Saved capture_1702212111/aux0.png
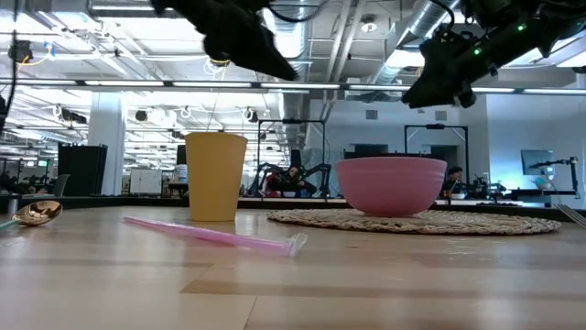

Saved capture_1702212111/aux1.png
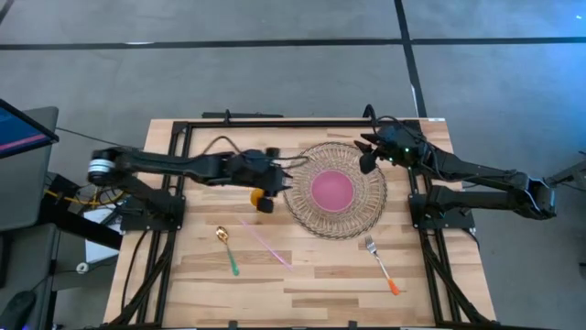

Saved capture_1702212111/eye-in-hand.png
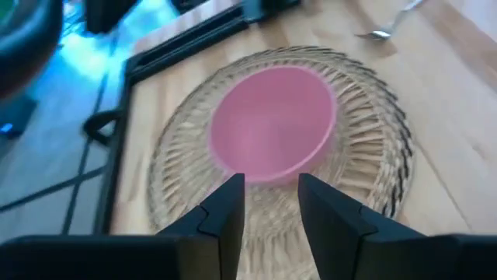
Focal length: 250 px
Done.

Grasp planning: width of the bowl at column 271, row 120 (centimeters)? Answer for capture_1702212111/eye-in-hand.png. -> 14.7
